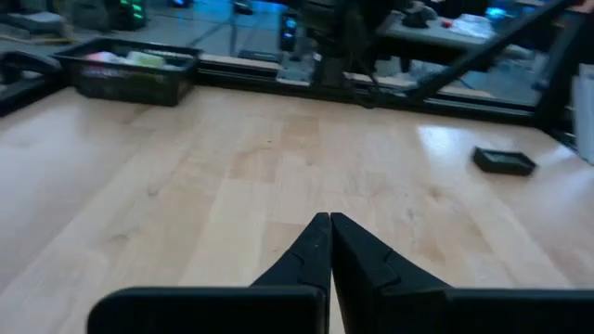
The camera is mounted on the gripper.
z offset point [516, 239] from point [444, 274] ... 1.6 inches.
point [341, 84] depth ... 18.8 inches.
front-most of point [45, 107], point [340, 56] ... Point [45, 107].
